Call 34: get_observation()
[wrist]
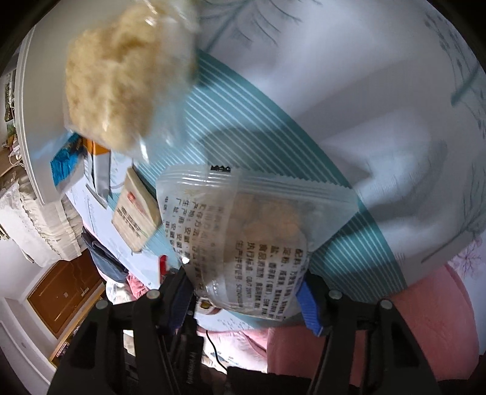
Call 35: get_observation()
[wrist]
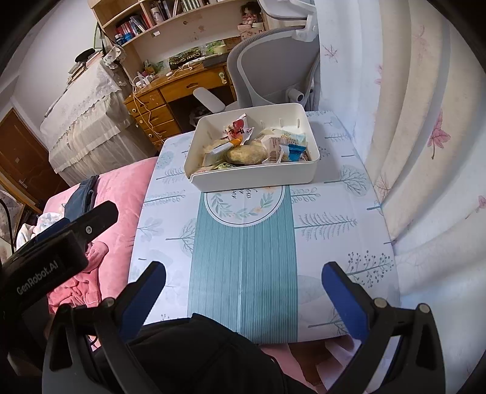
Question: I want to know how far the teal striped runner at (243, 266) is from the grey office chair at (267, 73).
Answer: Roughly 0.645 meters in a straight line.

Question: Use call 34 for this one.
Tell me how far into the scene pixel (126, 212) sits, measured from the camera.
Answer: Roughly 0.181 meters.

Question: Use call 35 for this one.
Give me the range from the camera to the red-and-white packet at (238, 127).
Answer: Roughly 0.514 meters.

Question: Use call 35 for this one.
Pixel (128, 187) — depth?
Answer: About 0.795 meters.

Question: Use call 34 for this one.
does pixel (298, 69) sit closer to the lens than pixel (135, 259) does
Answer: yes

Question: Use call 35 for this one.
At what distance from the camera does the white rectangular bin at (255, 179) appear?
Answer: Looks like 0.425 meters.

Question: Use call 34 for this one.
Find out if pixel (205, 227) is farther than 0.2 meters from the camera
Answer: no

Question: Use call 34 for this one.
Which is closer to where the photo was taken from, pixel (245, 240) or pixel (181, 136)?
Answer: Pixel (245, 240) is nearer.

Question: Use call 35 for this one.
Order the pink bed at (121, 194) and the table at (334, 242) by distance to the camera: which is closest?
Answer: The table, I think.

